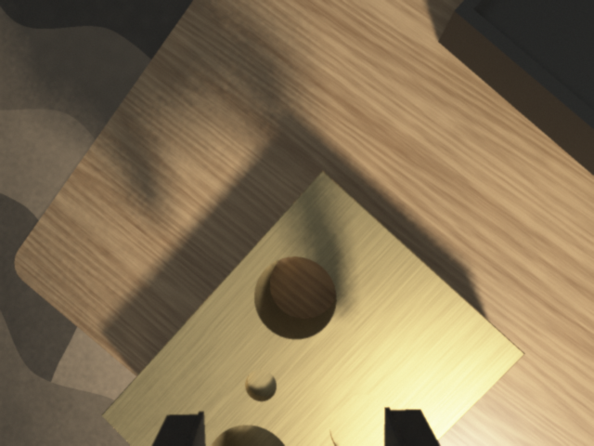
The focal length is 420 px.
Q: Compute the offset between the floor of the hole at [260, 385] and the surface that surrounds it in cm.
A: Approx. 0.6 centimeters.
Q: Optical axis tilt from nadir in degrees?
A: Approx. 6°.
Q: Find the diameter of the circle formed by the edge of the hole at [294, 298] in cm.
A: Approx. 3.8 centimeters.
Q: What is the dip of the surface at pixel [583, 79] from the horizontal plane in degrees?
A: Approx. 0°.
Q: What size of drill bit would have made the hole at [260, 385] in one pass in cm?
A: Approx. 1.5 centimeters.
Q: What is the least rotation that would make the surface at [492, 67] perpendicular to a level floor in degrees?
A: Approx. 0°.
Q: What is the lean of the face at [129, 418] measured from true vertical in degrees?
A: Approx. 90°.
